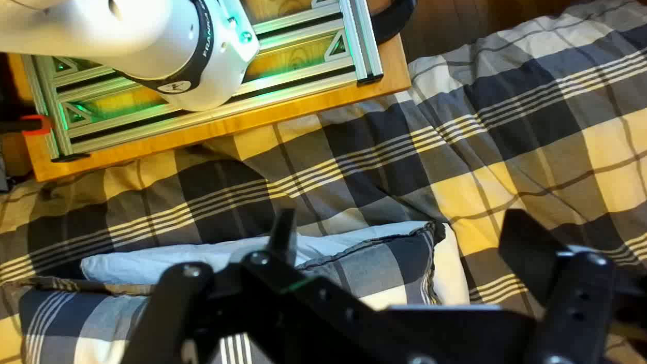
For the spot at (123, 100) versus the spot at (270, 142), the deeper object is the spot at (270, 142).
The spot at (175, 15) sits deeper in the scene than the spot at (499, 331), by 26.2 centimeters.
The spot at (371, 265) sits 53.5 centimeters from the camera.
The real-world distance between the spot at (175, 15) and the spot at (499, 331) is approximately 36.8 centimeters.
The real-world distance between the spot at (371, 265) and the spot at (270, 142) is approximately 29.3 centimeters.
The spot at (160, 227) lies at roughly 69.9 centimeters from the camera.
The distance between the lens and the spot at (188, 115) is 56.3 centimeters.
